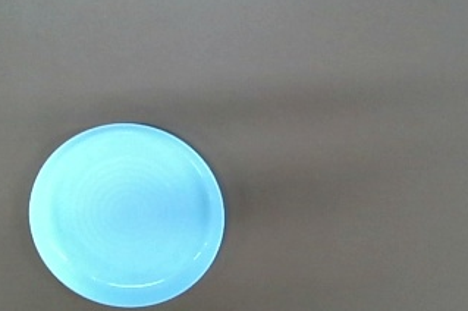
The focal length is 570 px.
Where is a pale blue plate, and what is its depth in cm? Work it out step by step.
Pixel: (125, 201)
Edges: (30, 215), (223, 215)
Size in the image = 223 - 30 = 193 px
Physical size: about 18.5 cm
Distance from the camera = focal length * physical size / size in the image = 570 * 18.5 / 193 = 54.6 cm
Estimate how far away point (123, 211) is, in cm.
54.7
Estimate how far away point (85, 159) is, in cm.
53.5
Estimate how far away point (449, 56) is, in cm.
51.6
